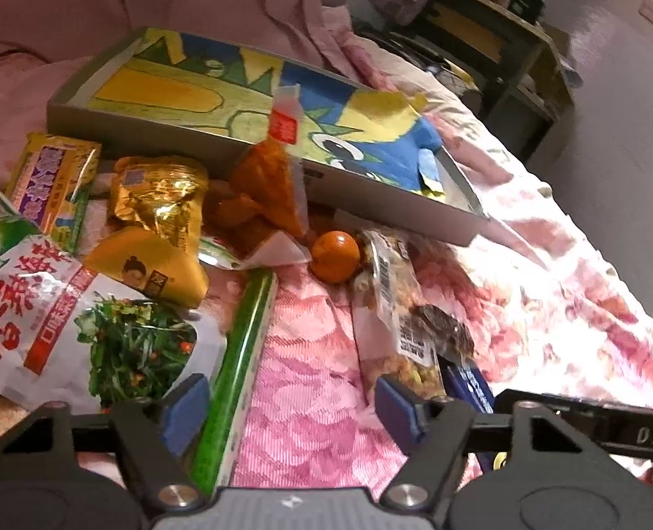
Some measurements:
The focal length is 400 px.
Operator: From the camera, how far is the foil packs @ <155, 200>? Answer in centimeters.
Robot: 20.9
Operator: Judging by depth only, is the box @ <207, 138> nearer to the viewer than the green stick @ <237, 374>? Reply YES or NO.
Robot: NO.
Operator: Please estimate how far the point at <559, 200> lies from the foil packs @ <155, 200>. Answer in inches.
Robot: 77.6
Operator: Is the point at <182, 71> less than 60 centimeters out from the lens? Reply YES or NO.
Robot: YES.
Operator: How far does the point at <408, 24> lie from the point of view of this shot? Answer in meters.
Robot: 0.863
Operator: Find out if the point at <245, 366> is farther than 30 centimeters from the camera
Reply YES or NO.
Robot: NO.
